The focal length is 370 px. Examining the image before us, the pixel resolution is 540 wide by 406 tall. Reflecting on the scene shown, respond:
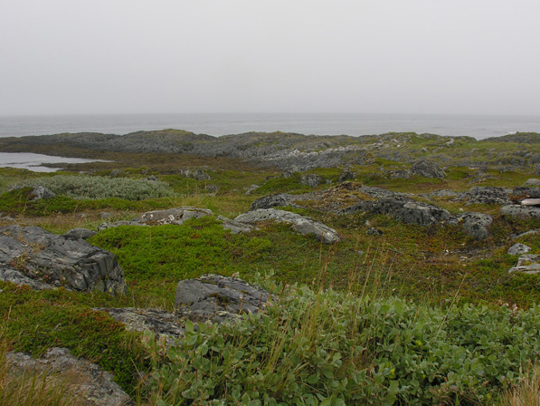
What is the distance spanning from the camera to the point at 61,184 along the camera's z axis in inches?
975

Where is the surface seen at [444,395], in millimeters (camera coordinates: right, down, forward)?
(1550, 1705, 3174)

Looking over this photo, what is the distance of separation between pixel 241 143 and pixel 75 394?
76.0 metres

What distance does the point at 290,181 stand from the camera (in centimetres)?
2841

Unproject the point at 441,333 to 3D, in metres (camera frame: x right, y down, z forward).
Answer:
(1.99, 1.51, 4.16)

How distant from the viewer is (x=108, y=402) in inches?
116

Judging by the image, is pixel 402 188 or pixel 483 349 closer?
pixel 483 349

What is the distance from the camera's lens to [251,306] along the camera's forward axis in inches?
175

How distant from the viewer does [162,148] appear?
249 ft

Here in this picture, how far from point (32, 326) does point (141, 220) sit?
10625 millimetres

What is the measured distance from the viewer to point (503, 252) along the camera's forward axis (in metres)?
9.76

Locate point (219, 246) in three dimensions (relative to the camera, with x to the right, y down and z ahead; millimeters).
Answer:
(-1410, 1236, 10460)

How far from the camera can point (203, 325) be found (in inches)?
133

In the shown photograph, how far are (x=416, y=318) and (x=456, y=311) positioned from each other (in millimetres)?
954

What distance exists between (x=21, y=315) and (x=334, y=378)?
307 centimetres

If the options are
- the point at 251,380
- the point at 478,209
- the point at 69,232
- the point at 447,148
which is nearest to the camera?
the point at 251,380

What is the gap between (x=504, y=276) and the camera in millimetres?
7839

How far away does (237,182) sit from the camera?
3869 centimetres

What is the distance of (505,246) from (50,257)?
11.2 meters

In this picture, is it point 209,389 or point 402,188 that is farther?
point 402,188

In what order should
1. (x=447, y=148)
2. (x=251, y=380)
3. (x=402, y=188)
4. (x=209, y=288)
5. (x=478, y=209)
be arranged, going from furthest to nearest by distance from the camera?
(x=447, y=148) > (x=402, y=188) > (x=478, y=209) > (x=209, y=288) > (x=251, y=380)

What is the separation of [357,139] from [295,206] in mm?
63384

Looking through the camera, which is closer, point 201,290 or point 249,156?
point 201,290
